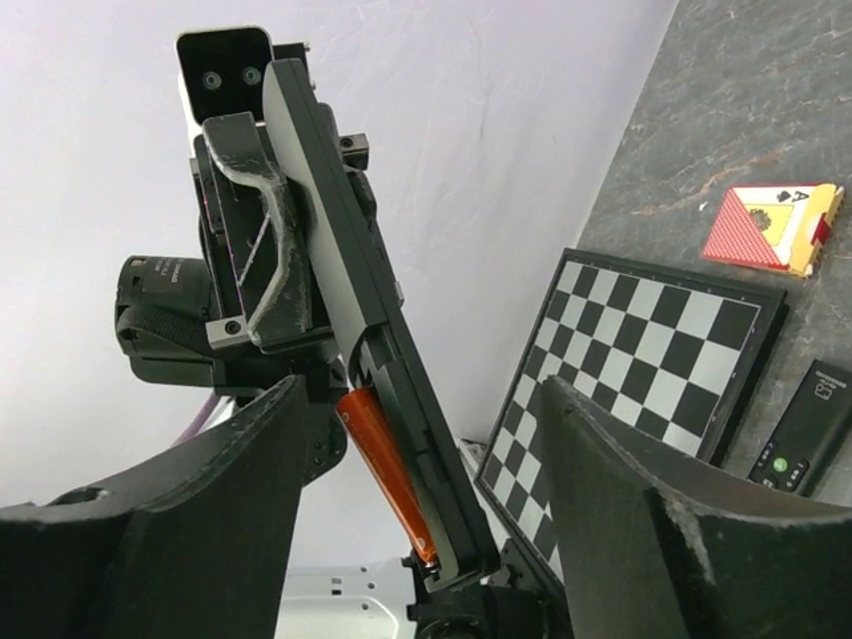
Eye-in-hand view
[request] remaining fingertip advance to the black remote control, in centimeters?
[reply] 10.9
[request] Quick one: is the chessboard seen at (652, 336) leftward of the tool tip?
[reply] Nope.
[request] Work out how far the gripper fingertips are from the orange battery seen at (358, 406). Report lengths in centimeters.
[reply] 2.0
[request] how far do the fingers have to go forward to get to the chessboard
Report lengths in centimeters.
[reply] 22.9
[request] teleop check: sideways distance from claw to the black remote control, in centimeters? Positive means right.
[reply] 25.4
